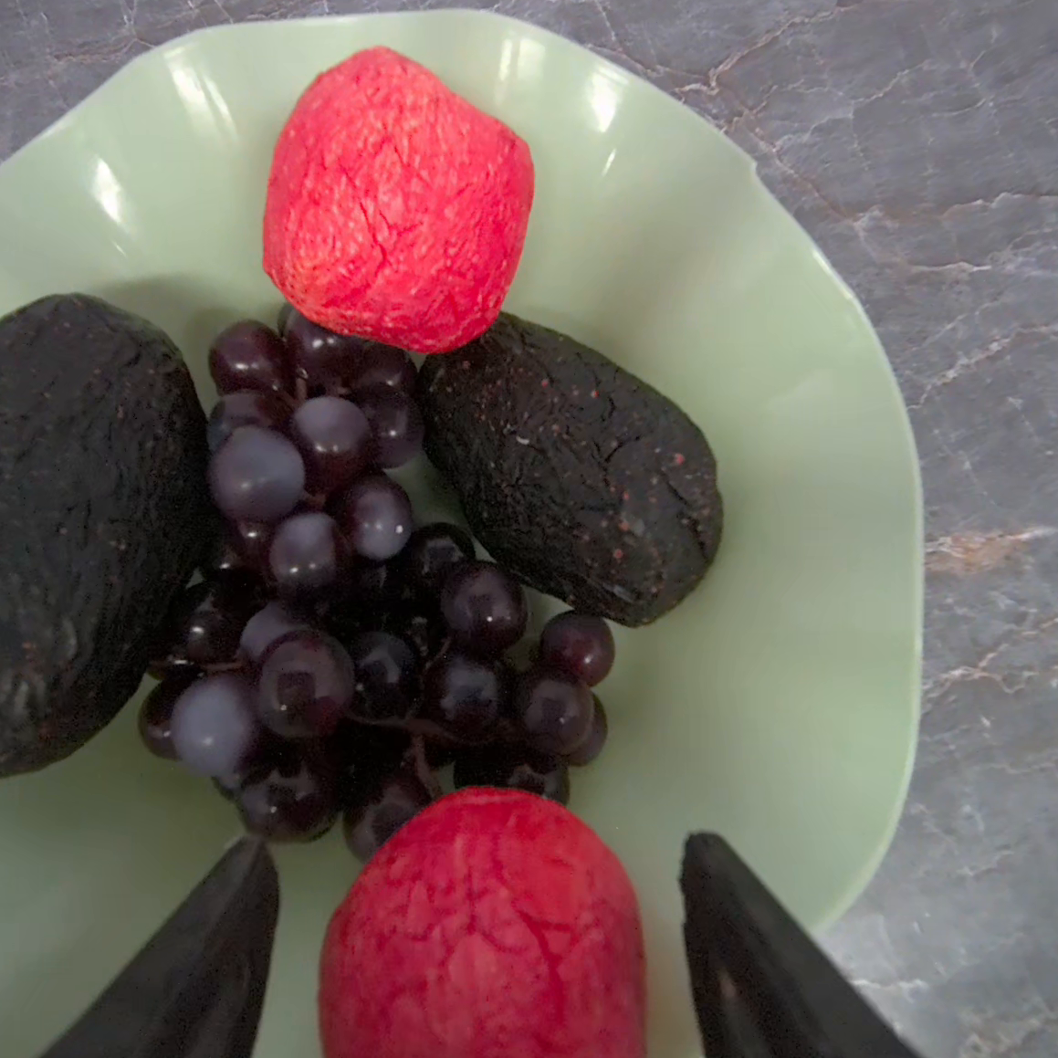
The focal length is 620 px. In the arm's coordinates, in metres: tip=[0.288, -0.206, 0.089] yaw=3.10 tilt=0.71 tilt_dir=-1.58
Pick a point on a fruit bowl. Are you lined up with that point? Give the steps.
Fruit bowl: pixel (5, 887)
Spot straight below the gripper: (454, 884)
Offset right in the image ≈ -0.090 m
Offset up in the image ≈ -0.008 m
Image right, in the arm's axes = (cos(yaw), sin(yaw)) = (cos(3.10), sin(3.10)) = (-0.999, 0.042)
Image up, in the arm's axes = (-sin(yaw), cos(yaw)) = (-0.042, -0.999)
Move = offset right × image right + offset up × image up = -0.090 × (-0.999, 0.042) + (-0.008) × (-0.042, -0.999) = (0.090, 0.004) m
New position = tip + move = (0.288, -0.206) + (0.090, 0.004) = (0.378, -0.202) m
Distance to move = √(0.090² + 0.004²) = 0.090 m
Lined up (within 0.02 m)? 0.090 ≥ 0.02, so no
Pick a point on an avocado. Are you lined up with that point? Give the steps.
Avocado: pixel (60, 526)
Spot straight below the gripper: (454, 884)
Offset right in the image ≈ -0.072 m
Offset up in the image ≈ 0.055 m
Image right, in the arm's axes = (cos(yaw), sin(yaw)) = (cos(3.10), sin(3.10)) = (-0.999, 0.042)
Image up, in the arm's axes = (-sin(yaw), cos(yaw)) = (-0.042, -0.999)
Move = offset right × image right + offset up × image up = -0.072 × (-0.999, 0.042) + 0.055 × (-0.042, -0.999) = (0.070, -0.058) m
New position = tip + move = (0.288, -0.206) + (0.070, -0.058) = (0.358, -0.264) m
Distance to move = √(0.070² + (-0.058)²) = 0.091 m
Lined up (within 0.02 m)? 0.091 ≥ 0.02, so no
